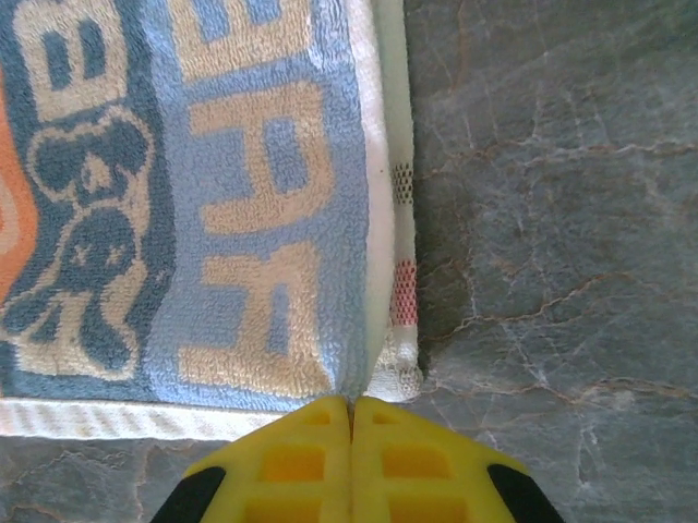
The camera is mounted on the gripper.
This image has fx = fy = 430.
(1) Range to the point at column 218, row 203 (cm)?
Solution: 11.7 centimeters
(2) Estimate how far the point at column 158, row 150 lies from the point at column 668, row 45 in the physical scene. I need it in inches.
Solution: 4.9 inches
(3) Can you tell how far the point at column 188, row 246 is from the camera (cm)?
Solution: 12.2 centimeters
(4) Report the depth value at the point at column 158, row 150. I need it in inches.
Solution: 4.8 inches
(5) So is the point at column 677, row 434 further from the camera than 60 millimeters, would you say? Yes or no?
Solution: Yes
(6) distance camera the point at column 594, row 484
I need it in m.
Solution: 0.107 meters
